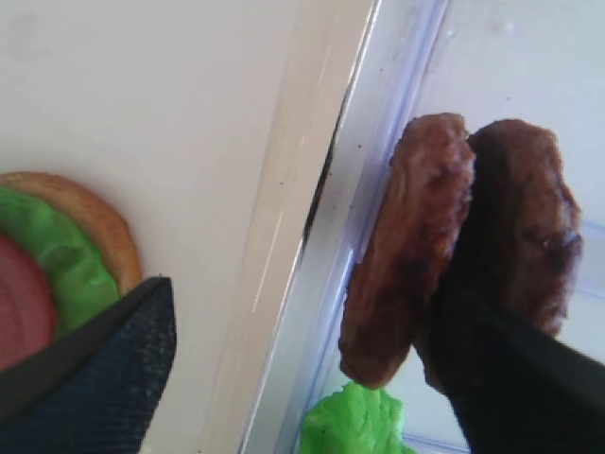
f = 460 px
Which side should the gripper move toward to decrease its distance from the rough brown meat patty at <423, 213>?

Right

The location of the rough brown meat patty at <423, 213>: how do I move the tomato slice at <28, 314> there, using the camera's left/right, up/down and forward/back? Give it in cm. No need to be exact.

Right by 13 cm, then up by 4 cm, then back by 7 cm

